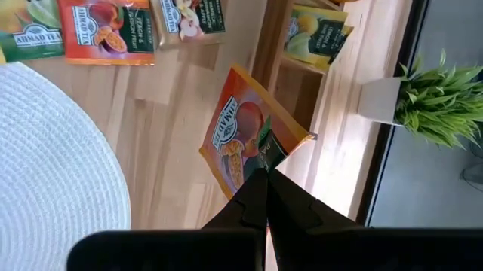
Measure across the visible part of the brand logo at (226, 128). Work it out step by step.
Real size ≈ 3.1 cm
Edge pixels: (219, 151), (235, 99)
Apparent size = √((235 − 219)² + (151 − 99)²) = 54 px
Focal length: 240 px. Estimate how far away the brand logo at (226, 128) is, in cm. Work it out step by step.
Depth = focal length × real size / apparent size = 240 × 3.1 / 54 = 13.8 cm
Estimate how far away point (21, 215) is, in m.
0.223
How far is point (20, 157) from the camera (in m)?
0.215
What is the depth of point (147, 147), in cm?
26.5
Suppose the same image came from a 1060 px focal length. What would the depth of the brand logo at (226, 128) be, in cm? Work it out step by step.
Depth = focal length × real size / apparent size = 1060 × 3.1 / 54 = 60.9 cm
